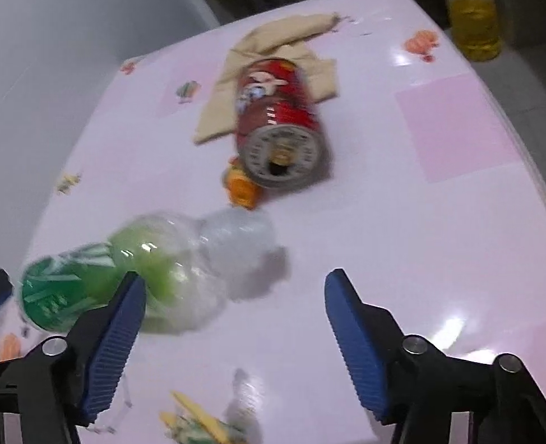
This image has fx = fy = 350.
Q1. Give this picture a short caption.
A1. Bottle and can on a tabletop

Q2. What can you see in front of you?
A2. A red can and a green-and-clear bottle lie on a pale tabletop with a beige cloth-like item behind them, and dark gripper fingers show at the bottom.

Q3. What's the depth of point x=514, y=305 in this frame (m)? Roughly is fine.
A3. 0.14 m.

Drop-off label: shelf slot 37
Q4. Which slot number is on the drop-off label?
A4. Slot 37

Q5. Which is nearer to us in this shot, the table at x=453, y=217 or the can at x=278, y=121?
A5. The table.

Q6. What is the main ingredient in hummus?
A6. Chickpeas

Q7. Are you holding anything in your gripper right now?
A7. No, there is nothing between the gripper's fingers.

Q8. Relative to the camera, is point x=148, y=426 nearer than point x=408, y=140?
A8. Yes.

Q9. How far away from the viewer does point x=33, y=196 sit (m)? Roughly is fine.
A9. 0.46 m.

